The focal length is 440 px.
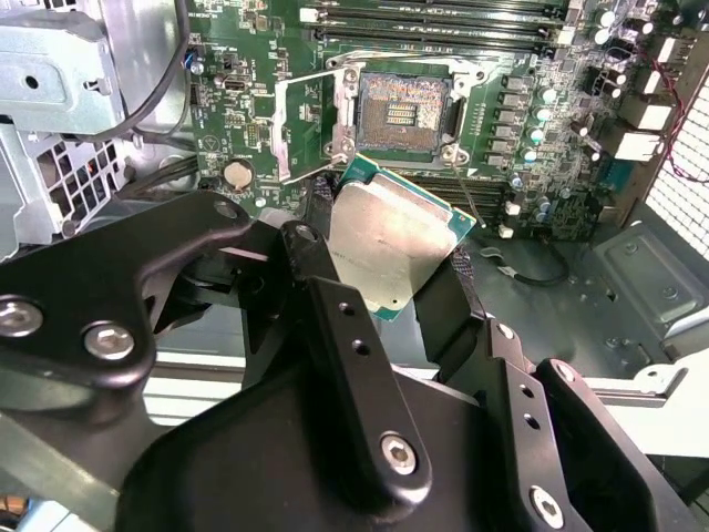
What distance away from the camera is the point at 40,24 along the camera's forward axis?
0.201m

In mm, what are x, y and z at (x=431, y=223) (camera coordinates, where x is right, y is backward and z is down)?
(26, -143, -13)

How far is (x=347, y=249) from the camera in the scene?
14.8cm

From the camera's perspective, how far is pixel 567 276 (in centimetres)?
31.0

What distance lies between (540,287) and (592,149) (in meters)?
0.102

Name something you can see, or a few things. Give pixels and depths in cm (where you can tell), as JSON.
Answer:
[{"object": "green board", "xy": [238, 106], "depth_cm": 29.5}, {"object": "cpu cover", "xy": [279, 131]}]

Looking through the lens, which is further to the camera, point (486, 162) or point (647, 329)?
point (486, 162)

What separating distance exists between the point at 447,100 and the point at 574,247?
155 mm

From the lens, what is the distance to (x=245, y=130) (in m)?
0.304

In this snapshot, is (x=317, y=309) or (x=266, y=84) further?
(x=266, y=84)

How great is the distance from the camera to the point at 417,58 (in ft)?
0.890

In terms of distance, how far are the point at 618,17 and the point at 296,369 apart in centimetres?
29.6

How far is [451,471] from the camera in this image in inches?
2.90

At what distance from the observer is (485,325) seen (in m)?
0.123

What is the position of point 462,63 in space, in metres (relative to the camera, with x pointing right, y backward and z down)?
(0.069, -0.274, -0.126)

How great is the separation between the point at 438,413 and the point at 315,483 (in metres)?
0.032

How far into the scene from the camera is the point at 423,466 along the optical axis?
6.4 cm

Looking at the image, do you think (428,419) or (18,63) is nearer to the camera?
(428,419)
